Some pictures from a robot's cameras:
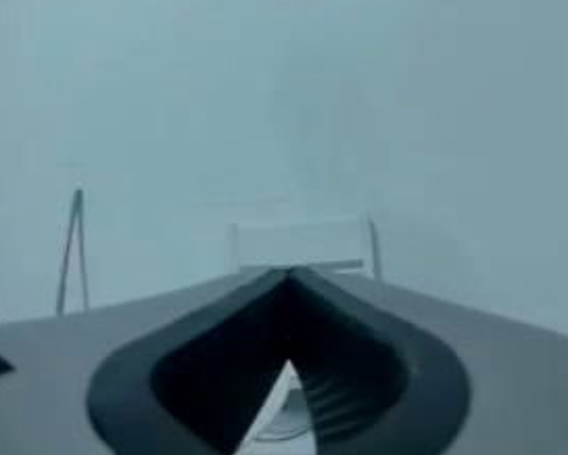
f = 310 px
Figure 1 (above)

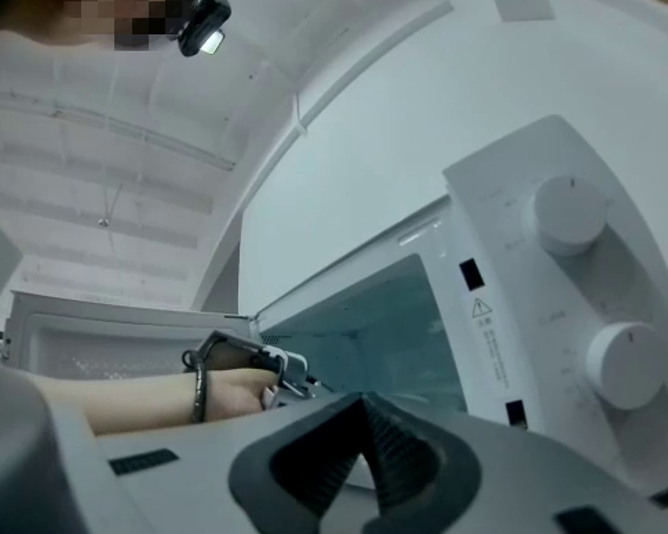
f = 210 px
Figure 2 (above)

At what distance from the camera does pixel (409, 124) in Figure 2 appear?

Around 26.3in.

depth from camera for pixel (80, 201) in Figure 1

Around 37.0in.

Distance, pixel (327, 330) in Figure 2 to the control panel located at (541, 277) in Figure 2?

Around 14.7in.

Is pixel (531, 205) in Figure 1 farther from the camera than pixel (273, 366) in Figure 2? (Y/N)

Y.

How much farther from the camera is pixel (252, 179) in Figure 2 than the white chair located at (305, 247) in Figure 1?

37.8in.

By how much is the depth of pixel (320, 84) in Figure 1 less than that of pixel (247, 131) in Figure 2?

65.7in.

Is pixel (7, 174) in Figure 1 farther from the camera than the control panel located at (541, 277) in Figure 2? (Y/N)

Y.

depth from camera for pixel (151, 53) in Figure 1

Around 30.0in.

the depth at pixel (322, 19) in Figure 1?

Around 26.3in.

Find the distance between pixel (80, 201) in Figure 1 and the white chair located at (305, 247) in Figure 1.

Around 28.4in.

